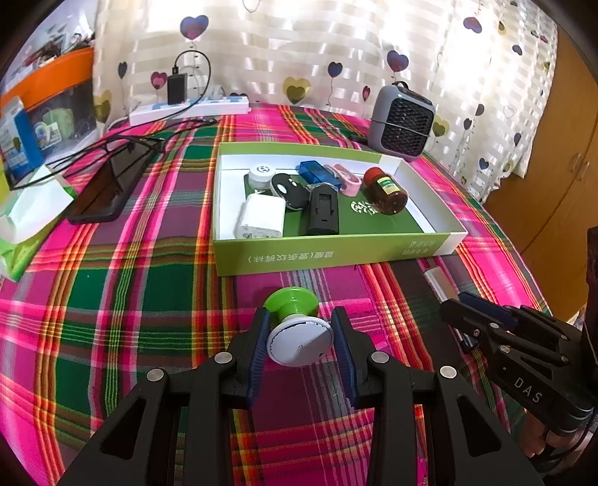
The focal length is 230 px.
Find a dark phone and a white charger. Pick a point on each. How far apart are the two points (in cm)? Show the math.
Dark phone: pixel (113, 182), depth ~ 18.7 cm
White charger: pixel (262, 213), depth ~ 17.0 cm
Gap across the image ~ 18.7 cm
Depth gap = 18.7 - 17.0 = 1.7 cm
Straight-line distance = sqrt(gap across the image**2 + depth gap**2) = sqrt(18.7**2 + 1.7**2) = 18.8 cm
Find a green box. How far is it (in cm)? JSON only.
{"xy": [237, 257], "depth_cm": 14.0}
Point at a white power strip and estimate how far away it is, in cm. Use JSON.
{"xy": [231, 105], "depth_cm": 37.1}
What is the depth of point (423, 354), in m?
0.140
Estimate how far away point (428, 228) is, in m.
0.239
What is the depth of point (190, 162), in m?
0.241
